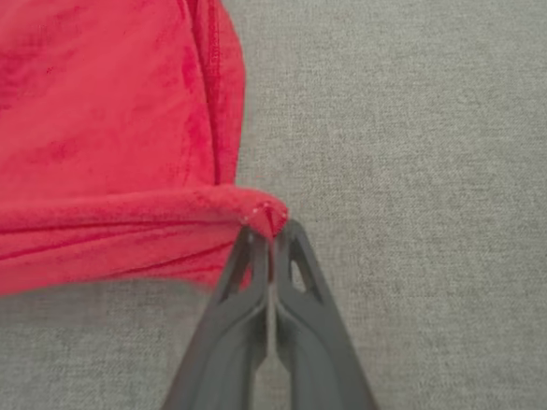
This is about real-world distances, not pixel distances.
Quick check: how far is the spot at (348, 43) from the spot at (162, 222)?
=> about 136 mm
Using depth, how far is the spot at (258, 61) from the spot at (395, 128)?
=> about 73 mm
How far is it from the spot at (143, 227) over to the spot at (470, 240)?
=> about 107 mm
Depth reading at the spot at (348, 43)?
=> about 218 mm
